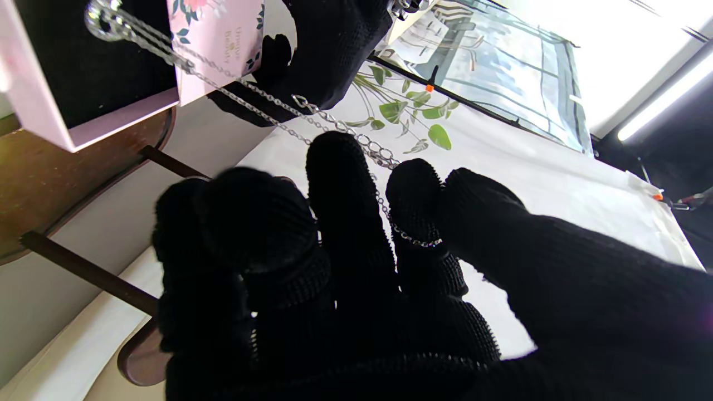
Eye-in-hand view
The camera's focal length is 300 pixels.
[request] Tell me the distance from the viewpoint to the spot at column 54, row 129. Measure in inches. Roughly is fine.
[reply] 6
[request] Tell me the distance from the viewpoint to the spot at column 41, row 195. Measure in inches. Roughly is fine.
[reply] 11
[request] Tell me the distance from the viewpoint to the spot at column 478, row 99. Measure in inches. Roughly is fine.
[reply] 53
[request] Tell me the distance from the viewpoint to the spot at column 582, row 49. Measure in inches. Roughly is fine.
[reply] 101
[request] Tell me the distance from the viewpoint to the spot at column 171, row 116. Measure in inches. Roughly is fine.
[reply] 15
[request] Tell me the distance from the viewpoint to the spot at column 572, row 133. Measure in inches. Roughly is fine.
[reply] 57
